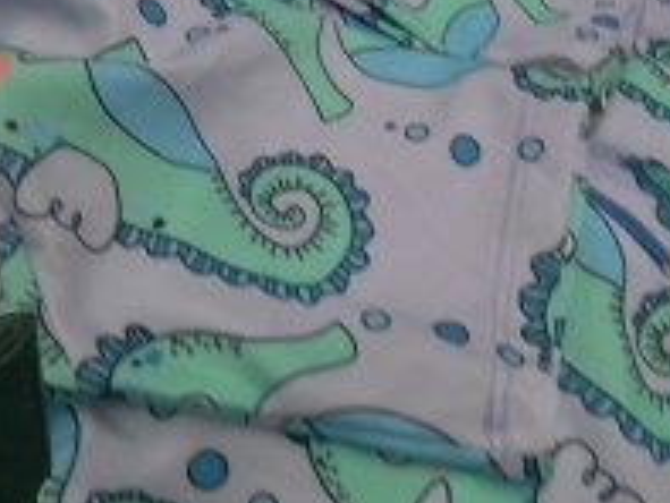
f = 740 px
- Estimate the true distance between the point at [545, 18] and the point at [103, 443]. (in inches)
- Around 7.3 in.
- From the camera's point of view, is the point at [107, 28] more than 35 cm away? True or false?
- False.
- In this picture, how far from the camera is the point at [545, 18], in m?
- Estimated at 0.241 m.
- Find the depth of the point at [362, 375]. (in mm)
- Somewhere near 155 mm.
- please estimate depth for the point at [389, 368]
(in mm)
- The point at [389, 368] sits about 158 mm away.
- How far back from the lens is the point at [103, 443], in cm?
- About 14.2 cm from the camera.
